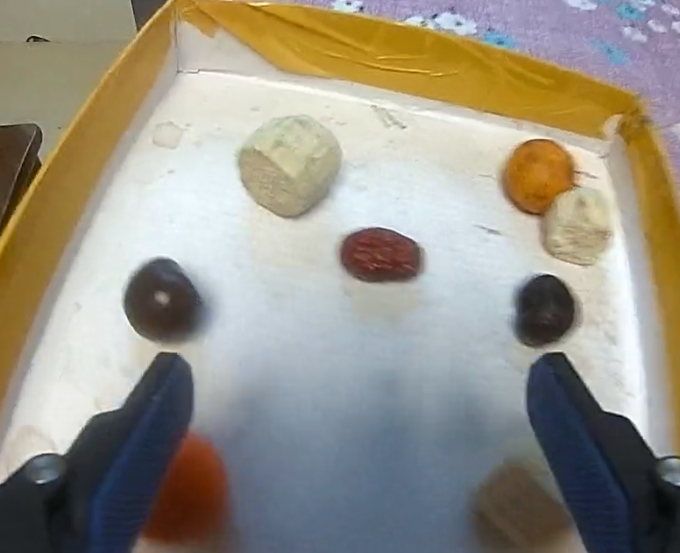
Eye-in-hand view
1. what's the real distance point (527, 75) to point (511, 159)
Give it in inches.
1.8 in
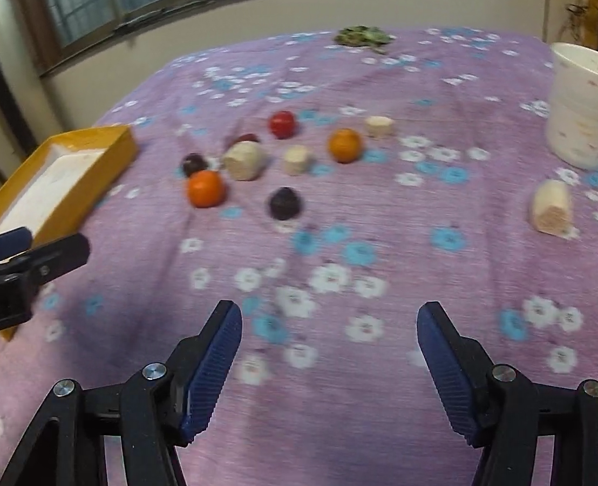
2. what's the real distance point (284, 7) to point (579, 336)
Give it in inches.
55.7 in
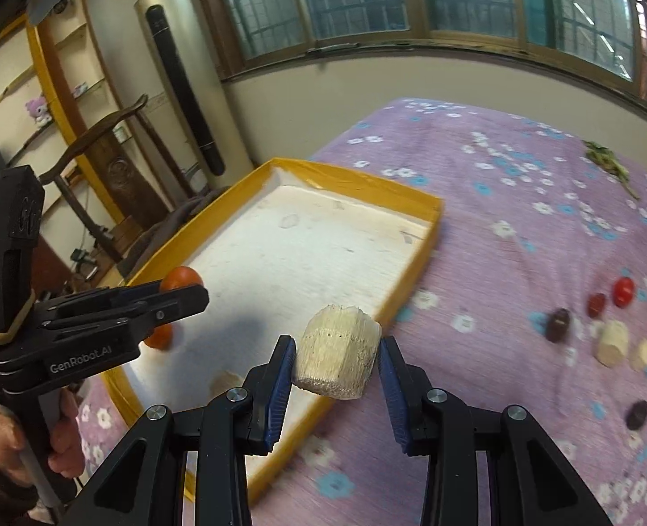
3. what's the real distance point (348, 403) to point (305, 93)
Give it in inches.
63.8 in
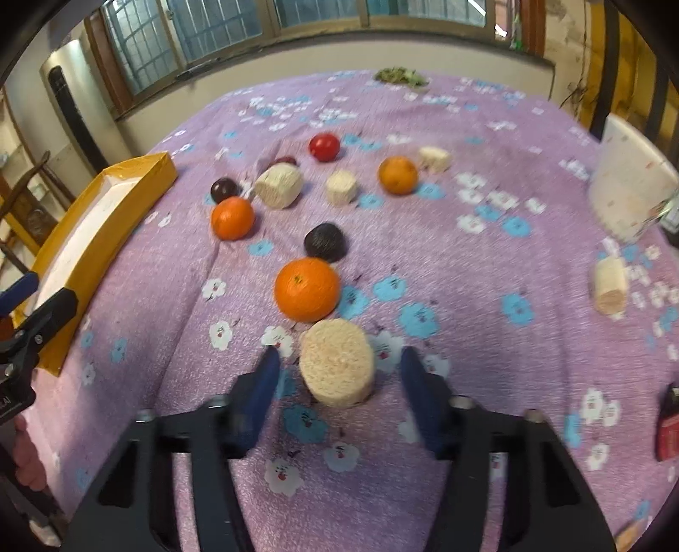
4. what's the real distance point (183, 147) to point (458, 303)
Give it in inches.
18.9 in
